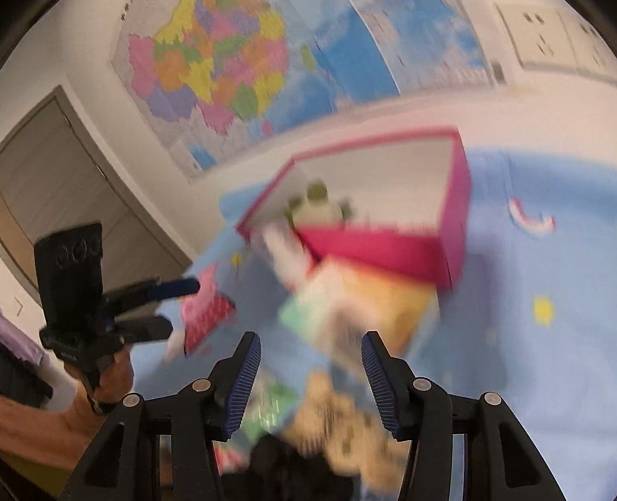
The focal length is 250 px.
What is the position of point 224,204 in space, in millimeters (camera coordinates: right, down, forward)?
(-247, -140, 700)

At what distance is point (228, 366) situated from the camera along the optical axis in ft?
0.279

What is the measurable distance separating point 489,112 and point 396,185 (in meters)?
0.186

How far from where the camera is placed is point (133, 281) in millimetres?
1225

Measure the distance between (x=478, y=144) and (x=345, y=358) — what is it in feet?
1.053

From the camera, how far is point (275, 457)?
136 mm

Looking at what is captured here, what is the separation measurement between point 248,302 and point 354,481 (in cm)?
29.3

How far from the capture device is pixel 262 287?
14.96 inches

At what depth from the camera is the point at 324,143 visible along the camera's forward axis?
418mm

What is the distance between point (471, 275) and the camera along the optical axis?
21.5cm

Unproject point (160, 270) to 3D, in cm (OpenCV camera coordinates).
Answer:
(-92.0, 10.7, 135.6)

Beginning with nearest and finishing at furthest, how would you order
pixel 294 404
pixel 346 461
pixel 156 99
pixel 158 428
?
1. pixel 158 428
2. pixel 346 461
3. pixel 294 404
4. pixel 156 99

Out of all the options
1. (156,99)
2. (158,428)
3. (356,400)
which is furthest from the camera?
(156,99)

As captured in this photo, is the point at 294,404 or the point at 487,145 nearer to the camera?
the point at 294,404

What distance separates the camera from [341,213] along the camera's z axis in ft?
1.142

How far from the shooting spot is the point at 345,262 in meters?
0.253

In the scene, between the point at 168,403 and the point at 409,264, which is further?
the point at 409,264

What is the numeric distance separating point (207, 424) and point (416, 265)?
0.196 m

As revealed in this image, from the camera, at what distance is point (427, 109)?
0.898ft

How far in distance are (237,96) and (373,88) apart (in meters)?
0.277

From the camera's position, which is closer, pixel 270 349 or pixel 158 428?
pixel 158 428

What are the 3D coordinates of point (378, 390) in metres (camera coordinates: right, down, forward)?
(0.027, 0.053, 0.082)

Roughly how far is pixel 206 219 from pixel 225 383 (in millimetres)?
1016
